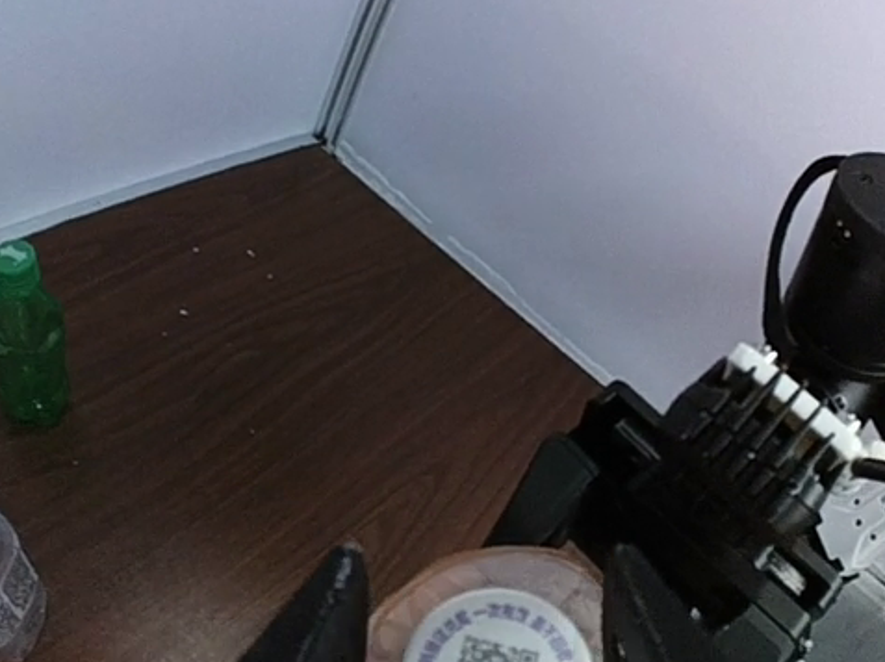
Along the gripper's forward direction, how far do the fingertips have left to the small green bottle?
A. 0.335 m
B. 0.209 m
B. 0.209 m
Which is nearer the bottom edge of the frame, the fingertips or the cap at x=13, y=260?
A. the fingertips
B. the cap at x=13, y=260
A. the fingertips
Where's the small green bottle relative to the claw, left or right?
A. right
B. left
B. left
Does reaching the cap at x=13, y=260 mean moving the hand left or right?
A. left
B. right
A. left
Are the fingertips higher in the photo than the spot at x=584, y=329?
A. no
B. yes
A. no
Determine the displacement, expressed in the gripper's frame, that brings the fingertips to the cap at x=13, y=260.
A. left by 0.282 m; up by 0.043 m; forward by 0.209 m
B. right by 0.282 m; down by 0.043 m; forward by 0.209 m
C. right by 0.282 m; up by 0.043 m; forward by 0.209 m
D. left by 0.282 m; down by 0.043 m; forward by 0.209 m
D. left by 0.282 m; down by 0.043 m; forward by 0.209 m
